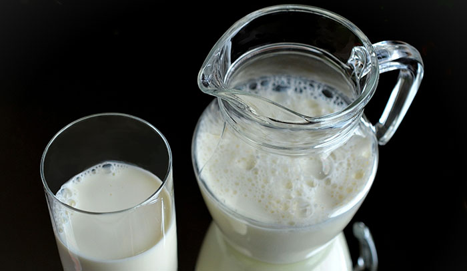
<question>With the gripper opened to 6 cm, will the glass rim seen at (318, 11) fit between the fingers?
(A) Yes
(B) No</question>
<answer>B</answer>
<question>Give me the direct distance from the pitcher handle seen at (402, 87) to the glass rim seen at (318, 11).
(A) 13.4 cm
(B) 25.3 cm
(C) 47.6 cm
(D) 7.1 cm</question>
<answer>D</answer>
<question>Let me know the depth of the pitcher handle seen at (402, 87).
(A) 126.5 cm
(B) 57.6 cm</question>
<answer>B</answer>
